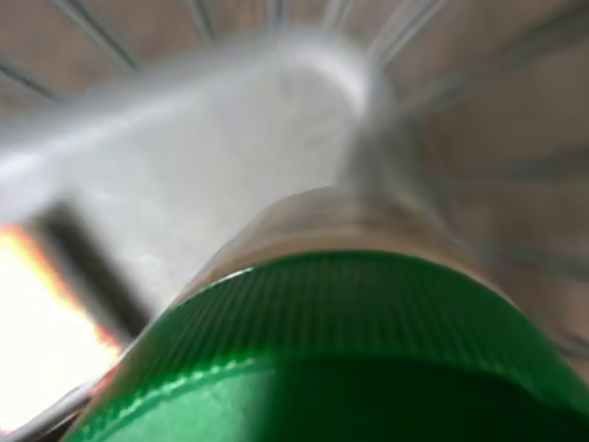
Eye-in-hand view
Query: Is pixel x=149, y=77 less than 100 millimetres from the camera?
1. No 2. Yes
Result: 1. No
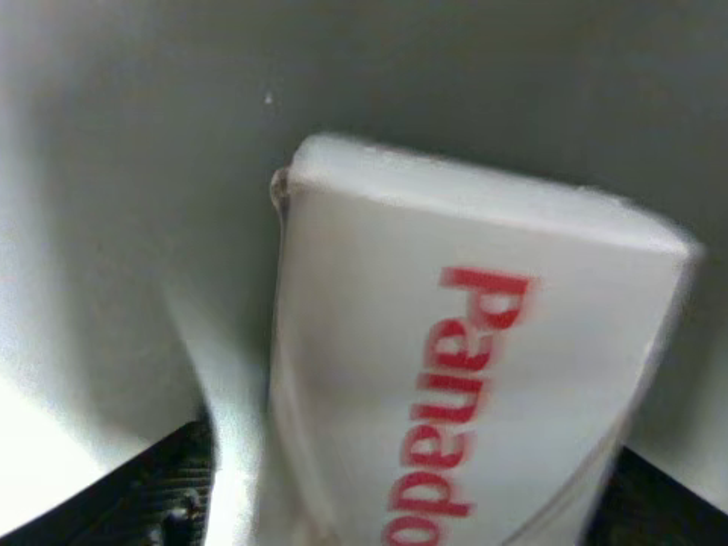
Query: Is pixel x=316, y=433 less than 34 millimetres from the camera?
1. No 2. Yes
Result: 1. No
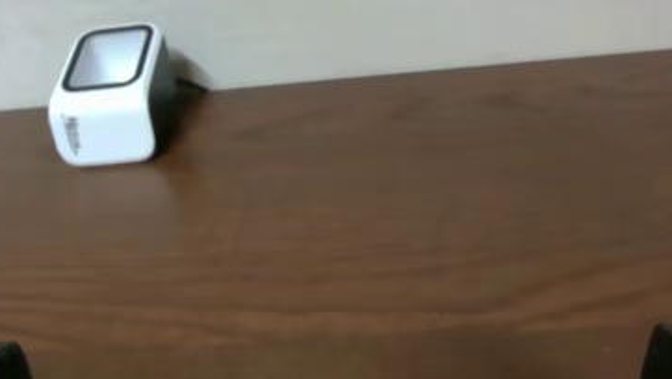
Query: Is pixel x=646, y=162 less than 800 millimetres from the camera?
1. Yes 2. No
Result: 1. Yes
